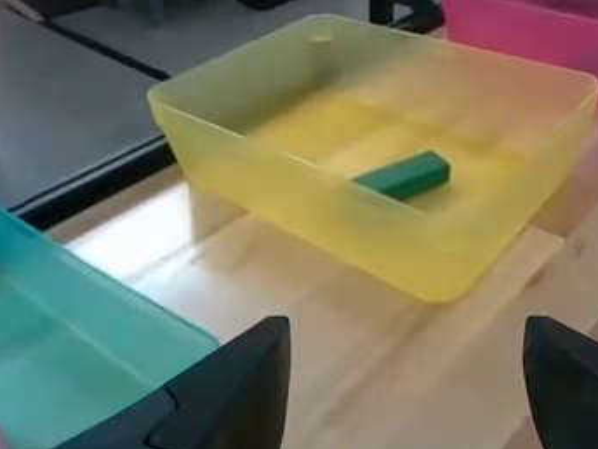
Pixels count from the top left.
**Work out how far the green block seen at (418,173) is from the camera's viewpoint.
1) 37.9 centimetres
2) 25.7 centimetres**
1

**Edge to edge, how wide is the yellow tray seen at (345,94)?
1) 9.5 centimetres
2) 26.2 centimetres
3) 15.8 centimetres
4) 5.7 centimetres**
2

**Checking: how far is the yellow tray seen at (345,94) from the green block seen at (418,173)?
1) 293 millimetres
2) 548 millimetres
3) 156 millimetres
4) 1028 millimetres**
3

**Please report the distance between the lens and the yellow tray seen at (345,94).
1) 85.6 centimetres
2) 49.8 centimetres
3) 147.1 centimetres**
2

